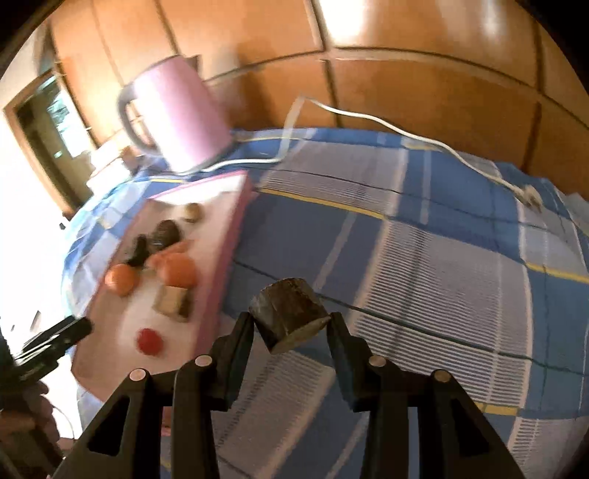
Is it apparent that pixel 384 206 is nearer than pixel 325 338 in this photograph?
No

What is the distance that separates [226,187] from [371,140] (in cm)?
24.1

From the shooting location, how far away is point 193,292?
199 millimetres

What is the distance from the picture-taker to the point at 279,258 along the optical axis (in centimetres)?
22.2

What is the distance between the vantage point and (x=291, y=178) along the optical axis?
0.298m

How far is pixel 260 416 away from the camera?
134 mm

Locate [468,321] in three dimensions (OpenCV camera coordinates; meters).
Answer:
(0.150, 0.054, 0.140)

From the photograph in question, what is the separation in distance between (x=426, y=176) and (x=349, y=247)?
0.162 m

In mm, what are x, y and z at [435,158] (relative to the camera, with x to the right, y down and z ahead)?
(207, -138, 251)

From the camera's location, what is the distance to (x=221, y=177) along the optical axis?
0.292m

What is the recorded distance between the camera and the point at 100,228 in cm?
41.7

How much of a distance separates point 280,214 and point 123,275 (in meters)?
0.204

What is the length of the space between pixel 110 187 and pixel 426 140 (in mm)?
866

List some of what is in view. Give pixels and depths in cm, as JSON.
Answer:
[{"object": "tray", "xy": [232, 235], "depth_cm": 22.4}, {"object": "dark cut chunk", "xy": [288, 313], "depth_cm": 10.0}]

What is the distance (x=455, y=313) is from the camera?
14.8 cm

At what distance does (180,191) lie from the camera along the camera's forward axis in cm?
30.8

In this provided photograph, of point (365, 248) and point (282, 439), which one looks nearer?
point (282, 439)

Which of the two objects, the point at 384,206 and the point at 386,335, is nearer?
the point at 386,335
